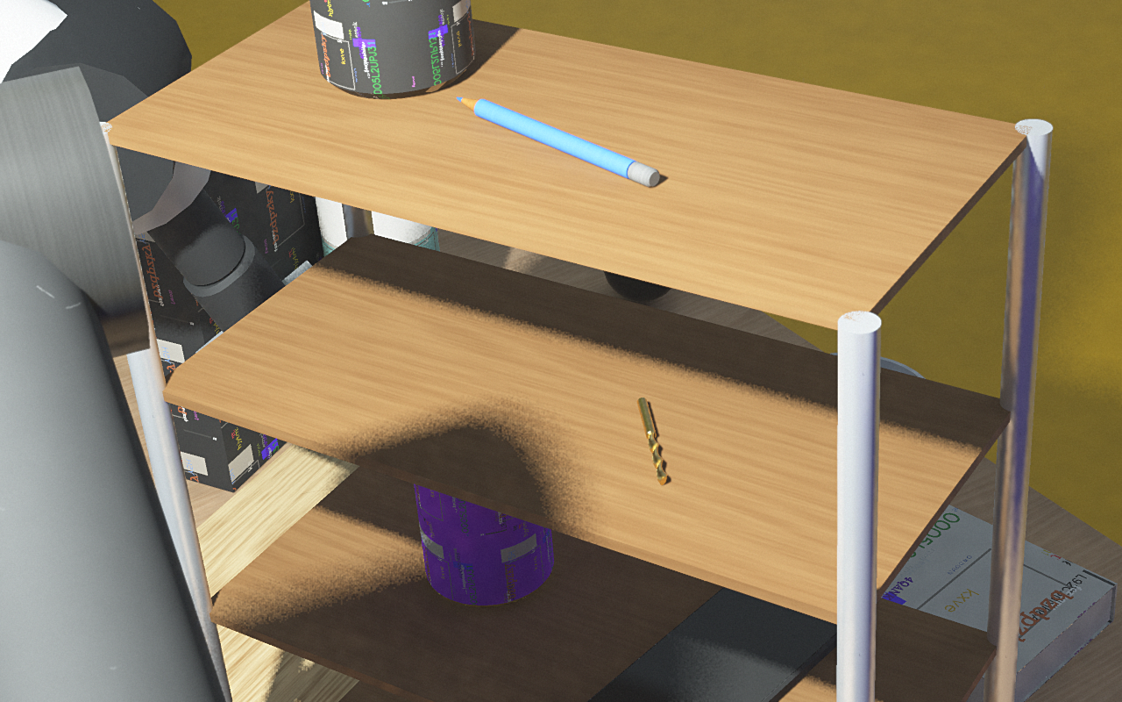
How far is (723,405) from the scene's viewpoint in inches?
40.53

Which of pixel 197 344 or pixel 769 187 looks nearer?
pixel 769 187

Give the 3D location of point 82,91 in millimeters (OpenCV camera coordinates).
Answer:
(-154, -83, 654)

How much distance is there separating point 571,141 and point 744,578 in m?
0.214

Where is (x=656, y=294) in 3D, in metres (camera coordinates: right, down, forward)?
(0.079, -0.047, 1.697)

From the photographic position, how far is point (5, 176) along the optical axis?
63.4cm

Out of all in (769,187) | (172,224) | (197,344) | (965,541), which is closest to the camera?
(769,187)

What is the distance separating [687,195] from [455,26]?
170mm

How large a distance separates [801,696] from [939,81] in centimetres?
281.6

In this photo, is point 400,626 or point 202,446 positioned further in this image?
point 202,446

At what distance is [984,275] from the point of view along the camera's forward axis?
3.156 meters

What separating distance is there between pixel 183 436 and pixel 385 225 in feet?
0.725

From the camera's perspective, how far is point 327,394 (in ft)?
3.491

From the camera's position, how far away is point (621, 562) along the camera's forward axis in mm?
1173

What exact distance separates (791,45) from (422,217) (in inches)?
122.08

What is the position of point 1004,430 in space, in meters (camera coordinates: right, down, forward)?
(0.222, 0.040, 1.016)

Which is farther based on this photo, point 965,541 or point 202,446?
point 202,446

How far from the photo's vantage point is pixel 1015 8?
399.0 centimetres

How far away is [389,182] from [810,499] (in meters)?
0.247

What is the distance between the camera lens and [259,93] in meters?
1.021

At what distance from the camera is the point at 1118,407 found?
111.69 inches

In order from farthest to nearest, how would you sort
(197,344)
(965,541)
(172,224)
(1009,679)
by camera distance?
(197,344) > (965,541) > (172,224) > (1009,679)

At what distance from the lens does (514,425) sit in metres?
1.028
